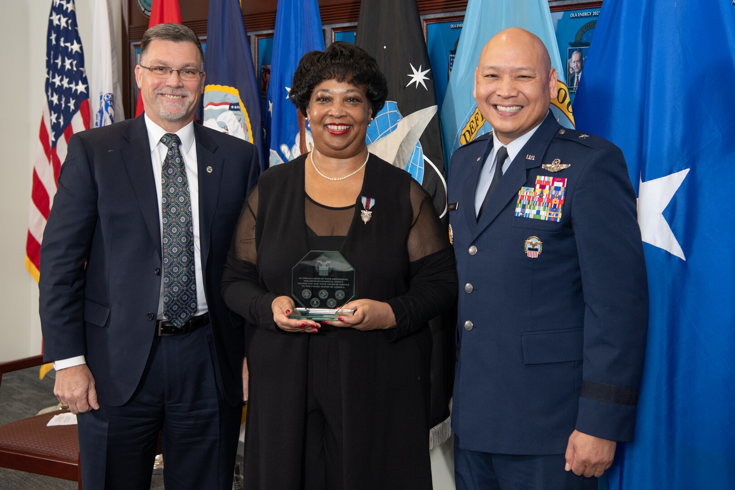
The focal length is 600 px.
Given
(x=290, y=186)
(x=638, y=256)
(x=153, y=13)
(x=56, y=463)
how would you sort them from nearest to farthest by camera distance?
(x=638, y=256), (x=290, y=186), (x=56, y=463), (x=153, y=13)

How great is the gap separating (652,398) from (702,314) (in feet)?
1.10

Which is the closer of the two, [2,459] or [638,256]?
[638,256]

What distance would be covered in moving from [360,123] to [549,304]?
77cm

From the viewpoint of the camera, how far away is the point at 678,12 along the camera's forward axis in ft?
6.74

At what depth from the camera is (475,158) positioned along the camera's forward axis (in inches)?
72.9

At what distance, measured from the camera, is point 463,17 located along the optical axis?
9.77ft

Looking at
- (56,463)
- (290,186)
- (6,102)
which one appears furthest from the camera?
(6,102)

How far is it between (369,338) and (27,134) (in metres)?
4.00

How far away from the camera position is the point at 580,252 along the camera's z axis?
1518mm

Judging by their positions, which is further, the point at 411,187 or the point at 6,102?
the point at 6,102

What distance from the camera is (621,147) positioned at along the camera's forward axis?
2.16 m

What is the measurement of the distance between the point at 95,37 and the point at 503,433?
3.62 metres

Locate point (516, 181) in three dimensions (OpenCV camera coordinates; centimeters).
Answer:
(40, -17, 163)

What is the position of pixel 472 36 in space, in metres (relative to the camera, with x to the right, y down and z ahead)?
(0.45, -0.90, 2.62)

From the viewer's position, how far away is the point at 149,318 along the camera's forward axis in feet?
6.19

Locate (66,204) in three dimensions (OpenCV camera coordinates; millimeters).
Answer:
(-933, -125, 1874)

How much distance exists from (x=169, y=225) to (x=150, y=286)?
20 centimetres

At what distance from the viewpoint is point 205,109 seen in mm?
3342

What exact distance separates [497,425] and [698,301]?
2.95 feet

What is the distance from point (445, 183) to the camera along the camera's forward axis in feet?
8.91

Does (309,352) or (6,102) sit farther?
(6,102)

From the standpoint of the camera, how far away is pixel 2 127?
4.45 m
